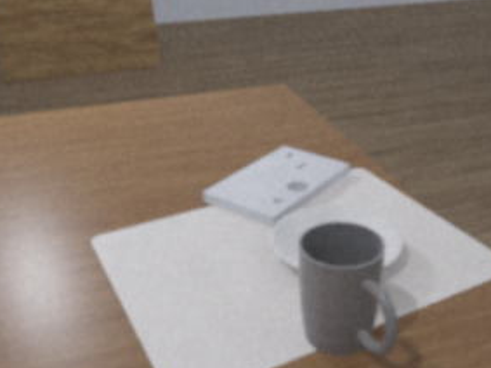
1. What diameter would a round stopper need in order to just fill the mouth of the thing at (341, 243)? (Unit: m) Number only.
0.07
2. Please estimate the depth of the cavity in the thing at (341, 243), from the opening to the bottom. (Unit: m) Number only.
0.09
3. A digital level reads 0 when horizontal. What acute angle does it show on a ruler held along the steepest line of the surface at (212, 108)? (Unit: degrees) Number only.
0
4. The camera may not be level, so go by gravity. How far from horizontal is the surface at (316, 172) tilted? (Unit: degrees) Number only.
1
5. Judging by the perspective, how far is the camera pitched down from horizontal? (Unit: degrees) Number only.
27
